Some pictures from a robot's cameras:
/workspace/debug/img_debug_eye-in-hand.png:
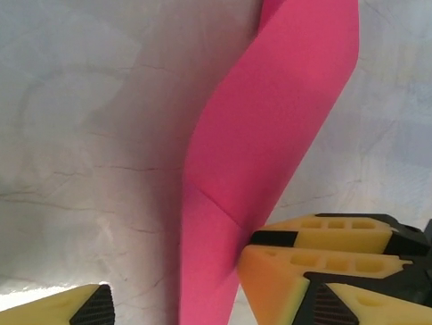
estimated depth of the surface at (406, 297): 11.0 cm
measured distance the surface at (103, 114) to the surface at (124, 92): 1.0 cm
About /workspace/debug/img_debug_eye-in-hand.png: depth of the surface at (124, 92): 11.0 cm
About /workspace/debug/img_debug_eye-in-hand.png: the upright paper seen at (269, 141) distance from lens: 15.1 cm
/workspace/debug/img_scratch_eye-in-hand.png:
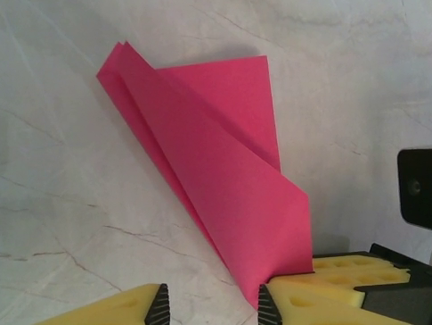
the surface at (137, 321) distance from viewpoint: 6.8 cm
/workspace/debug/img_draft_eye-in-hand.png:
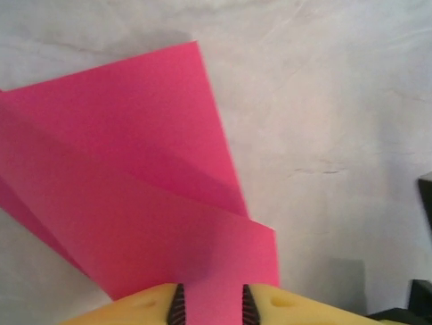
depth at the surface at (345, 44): 15.8 cm
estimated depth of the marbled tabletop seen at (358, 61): 16.4 cm
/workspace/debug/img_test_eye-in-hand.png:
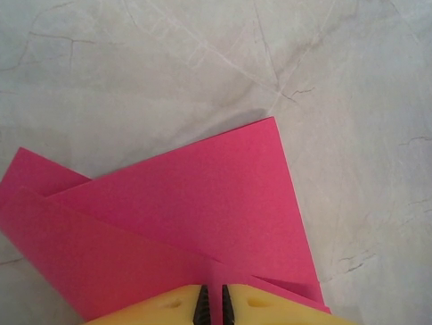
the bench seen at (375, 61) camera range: 13.6 cm
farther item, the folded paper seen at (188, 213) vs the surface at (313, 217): the surface at (313, 217)
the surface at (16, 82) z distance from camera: 7.3 cm
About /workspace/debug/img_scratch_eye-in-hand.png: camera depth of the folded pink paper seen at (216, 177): 14.1 cm
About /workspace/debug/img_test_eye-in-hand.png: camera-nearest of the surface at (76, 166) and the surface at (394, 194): the surface at (76, 166)
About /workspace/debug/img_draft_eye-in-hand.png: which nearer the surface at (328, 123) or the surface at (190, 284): the surface at (190, 284)
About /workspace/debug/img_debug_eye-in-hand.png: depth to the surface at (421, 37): 29.3 cm
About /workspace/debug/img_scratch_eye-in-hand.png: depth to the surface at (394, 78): 23.8 cm
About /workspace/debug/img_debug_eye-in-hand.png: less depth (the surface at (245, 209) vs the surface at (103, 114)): the surface at (103, 114)
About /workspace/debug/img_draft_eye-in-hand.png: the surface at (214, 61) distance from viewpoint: 11.7 cm
